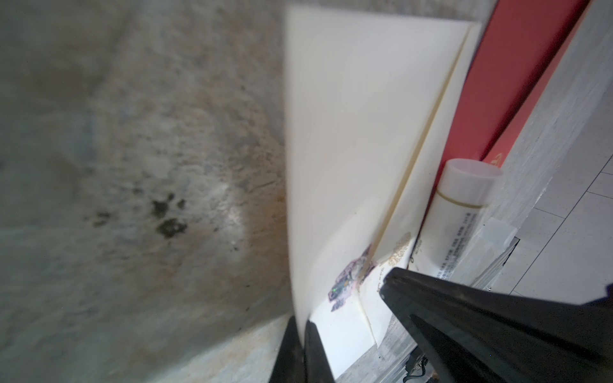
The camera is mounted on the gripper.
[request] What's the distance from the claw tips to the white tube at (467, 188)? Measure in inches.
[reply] 4.2in in a straight line.
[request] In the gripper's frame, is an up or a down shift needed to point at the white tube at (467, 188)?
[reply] It's up.
